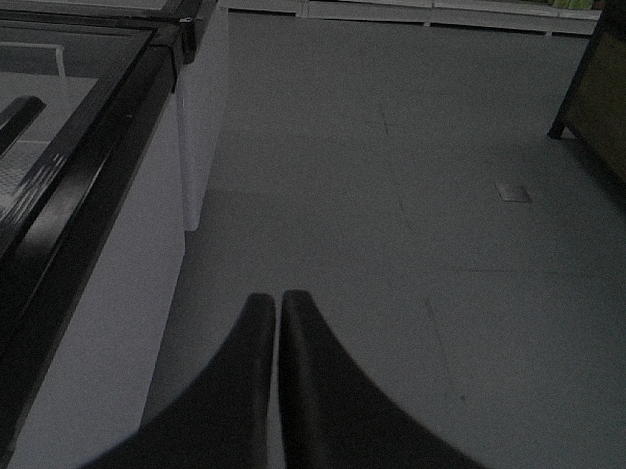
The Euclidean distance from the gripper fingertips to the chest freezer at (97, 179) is 43.3 cm.
